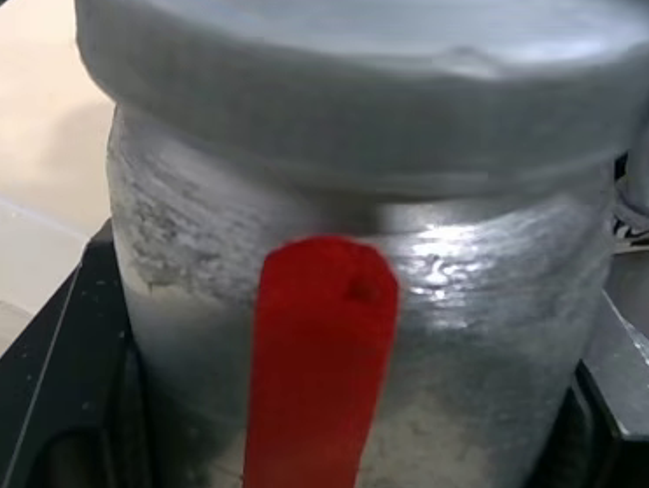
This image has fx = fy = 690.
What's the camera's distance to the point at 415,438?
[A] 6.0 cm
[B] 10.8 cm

A

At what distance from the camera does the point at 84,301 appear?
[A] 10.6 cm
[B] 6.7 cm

B

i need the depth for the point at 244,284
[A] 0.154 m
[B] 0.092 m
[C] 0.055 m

C

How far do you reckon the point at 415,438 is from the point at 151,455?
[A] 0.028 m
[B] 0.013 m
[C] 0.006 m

A

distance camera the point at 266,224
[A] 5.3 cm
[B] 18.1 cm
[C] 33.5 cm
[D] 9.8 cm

A

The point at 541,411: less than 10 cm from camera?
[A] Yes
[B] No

A

